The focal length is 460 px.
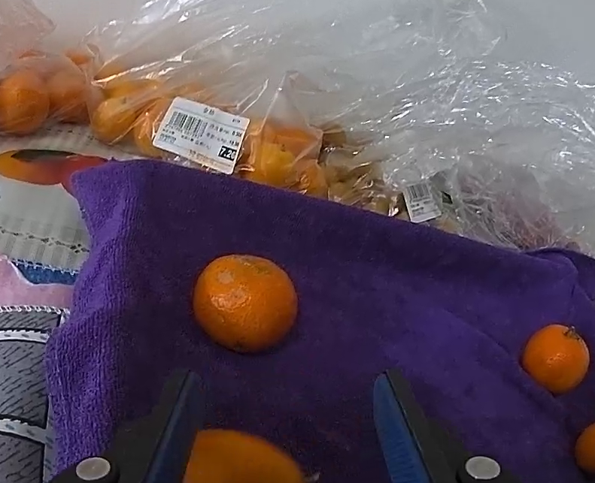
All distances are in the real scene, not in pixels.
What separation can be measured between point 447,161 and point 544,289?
0.404 feet

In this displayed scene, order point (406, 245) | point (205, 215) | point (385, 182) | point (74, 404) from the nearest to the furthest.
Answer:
point (74, 404), point (205, 215), point (406, 245), point (385, 182)

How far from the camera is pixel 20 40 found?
8.22 inches

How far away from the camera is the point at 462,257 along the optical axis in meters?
0.291

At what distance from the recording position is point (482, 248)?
297mm

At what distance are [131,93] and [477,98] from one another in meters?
0.242

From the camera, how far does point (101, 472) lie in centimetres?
7.1

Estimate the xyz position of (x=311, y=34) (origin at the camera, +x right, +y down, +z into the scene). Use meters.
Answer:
(0.010, -0.144, 0.298)

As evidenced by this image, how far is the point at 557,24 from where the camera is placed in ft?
1.270

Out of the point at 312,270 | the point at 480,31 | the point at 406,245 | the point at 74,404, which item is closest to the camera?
the point at 74,404

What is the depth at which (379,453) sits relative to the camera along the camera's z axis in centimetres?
17.1

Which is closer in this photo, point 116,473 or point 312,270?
point 116,473

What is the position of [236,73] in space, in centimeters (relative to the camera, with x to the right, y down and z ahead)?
(-3.9, -11.1, 28.9)

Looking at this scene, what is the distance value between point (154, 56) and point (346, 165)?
15.0cm

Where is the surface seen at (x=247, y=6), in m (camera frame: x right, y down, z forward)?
(-0.031, -0.154, 0.274)

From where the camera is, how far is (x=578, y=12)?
14.97 inches

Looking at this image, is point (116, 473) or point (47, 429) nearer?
point (116, 473)

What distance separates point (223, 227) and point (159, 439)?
5.67 inches

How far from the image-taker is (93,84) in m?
0.278

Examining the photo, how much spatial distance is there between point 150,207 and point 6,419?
10.5cm

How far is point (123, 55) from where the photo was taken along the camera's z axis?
273 millimetres

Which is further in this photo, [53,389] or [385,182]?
[385,182]

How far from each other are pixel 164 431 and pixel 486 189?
301mm
